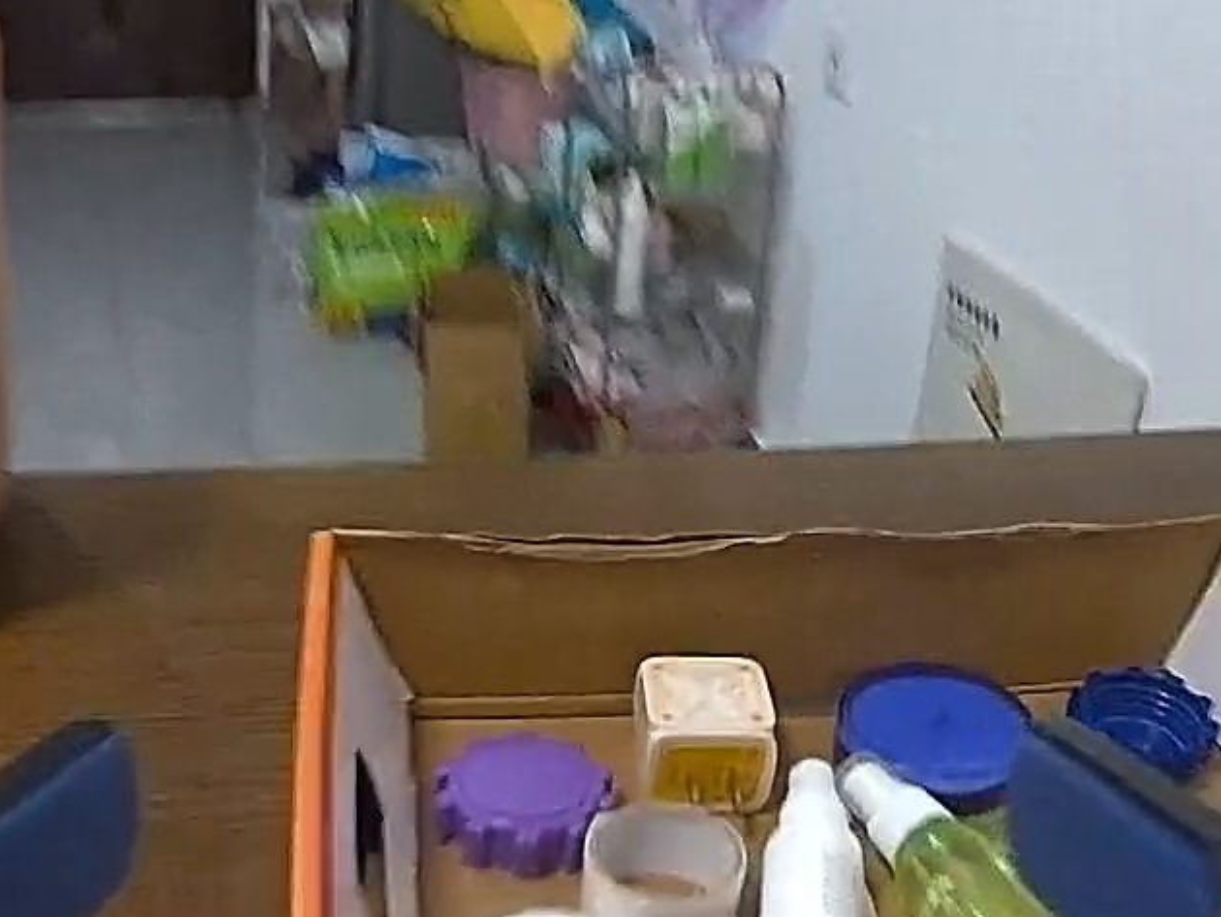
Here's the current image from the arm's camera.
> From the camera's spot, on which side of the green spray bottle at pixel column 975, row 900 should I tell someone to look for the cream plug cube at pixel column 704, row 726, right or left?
left
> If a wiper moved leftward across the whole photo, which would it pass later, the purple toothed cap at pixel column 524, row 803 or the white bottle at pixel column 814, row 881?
the purple toothed cap
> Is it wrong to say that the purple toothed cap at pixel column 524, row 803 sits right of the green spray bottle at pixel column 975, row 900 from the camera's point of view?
yes
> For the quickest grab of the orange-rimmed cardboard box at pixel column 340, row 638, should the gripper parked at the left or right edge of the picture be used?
left
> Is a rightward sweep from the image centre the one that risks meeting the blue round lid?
yes
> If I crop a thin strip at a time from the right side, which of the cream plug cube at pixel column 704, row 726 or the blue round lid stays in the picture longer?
the cream plug cube
